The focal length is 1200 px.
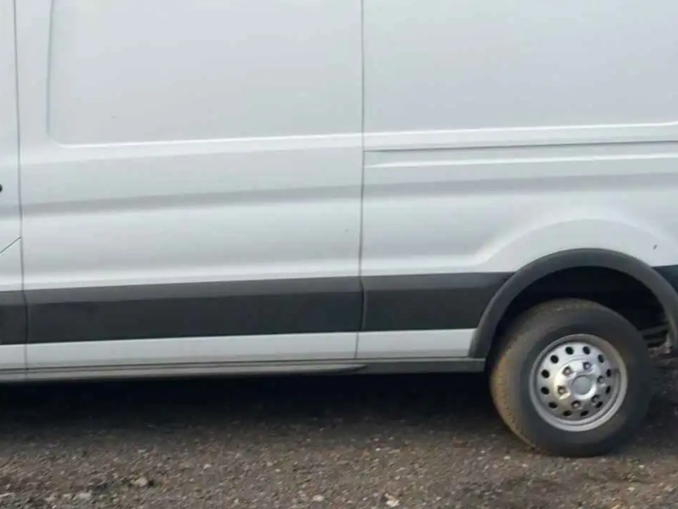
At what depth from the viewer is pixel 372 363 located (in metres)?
5.35

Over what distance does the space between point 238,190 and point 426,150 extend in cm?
81

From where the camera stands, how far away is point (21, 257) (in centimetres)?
500

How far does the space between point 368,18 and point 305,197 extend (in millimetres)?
810

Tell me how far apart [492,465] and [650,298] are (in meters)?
1.05

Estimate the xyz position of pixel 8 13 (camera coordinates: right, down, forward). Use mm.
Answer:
(-1399, -1020, 4929)

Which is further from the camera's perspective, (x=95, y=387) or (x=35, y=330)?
(x=95, y=387)

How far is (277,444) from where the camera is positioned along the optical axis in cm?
555

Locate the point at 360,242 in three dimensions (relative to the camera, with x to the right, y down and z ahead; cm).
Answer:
(9, -5, 517)

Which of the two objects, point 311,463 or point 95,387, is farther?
point 95,387

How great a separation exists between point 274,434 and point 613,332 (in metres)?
1.61

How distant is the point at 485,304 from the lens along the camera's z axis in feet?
17.3

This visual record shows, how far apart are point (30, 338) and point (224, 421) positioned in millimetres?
1180

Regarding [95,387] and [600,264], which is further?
[95,387]

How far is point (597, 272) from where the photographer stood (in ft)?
17.8

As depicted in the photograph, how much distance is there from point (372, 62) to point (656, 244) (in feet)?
4.73

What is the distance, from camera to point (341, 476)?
5.18m

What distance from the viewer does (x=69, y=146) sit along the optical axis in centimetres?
495

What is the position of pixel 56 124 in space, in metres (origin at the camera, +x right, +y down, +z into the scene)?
(-1.19, -0.55, 4.94)

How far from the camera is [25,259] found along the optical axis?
5003mm

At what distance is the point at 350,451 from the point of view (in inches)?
216
